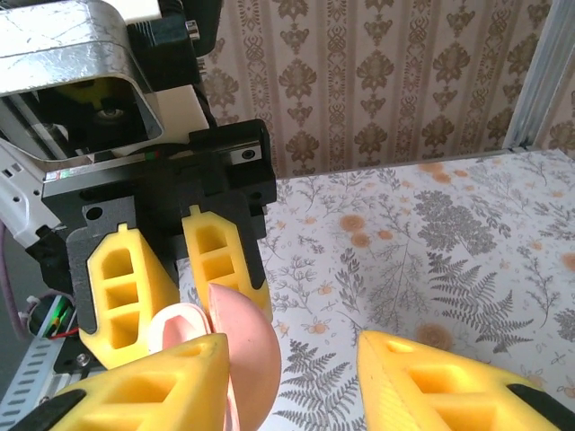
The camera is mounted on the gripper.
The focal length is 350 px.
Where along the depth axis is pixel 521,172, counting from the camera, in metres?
0.620m
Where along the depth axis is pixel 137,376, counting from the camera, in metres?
0.070m
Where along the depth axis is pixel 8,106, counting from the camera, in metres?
0.090m
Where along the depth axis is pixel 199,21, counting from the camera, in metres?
0.165m
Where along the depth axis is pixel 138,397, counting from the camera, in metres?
0.072m
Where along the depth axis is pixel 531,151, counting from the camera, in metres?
0.671m
